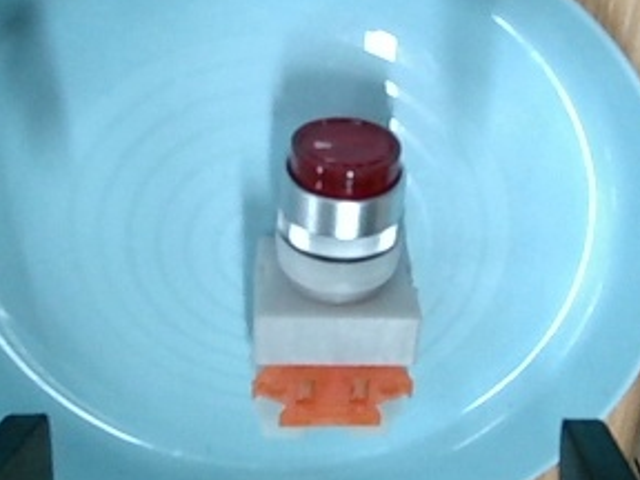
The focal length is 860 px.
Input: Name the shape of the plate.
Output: Round
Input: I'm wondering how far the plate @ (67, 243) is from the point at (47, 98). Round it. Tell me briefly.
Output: Close to 4 cm.
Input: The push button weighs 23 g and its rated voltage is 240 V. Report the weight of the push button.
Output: The push button weighs 23 g.
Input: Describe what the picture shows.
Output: A red push button with a silver collar, a grey body and an orange part at its base sits on a light blue plate, with dark gripper tips at the lower corners.
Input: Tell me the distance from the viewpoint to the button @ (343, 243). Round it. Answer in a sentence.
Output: It's about 18 cm away.
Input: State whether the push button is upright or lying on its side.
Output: Lying on its side
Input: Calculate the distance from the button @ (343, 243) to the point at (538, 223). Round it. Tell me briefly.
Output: 6 cm or so.
